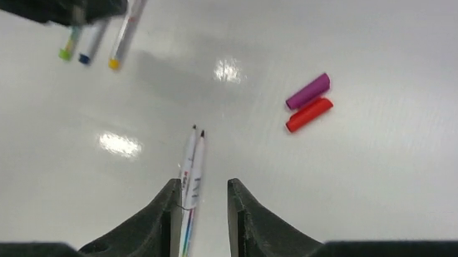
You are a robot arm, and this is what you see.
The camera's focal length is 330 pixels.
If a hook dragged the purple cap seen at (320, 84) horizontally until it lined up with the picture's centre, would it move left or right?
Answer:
left
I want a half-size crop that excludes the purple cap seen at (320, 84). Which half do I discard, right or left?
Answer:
right
